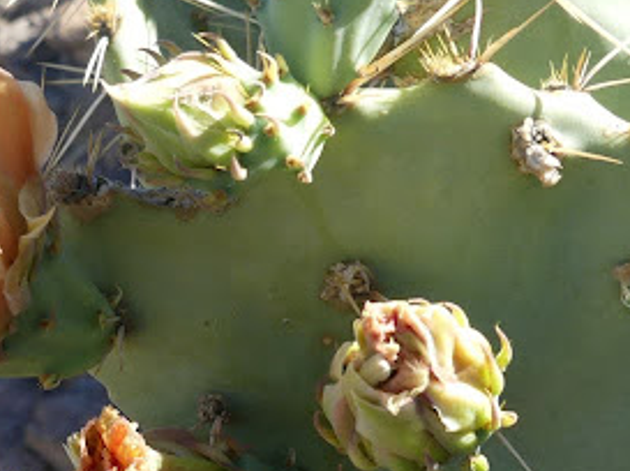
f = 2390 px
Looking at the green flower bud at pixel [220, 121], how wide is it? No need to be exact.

0.03 m

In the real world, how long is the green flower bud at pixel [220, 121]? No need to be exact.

0.04 m

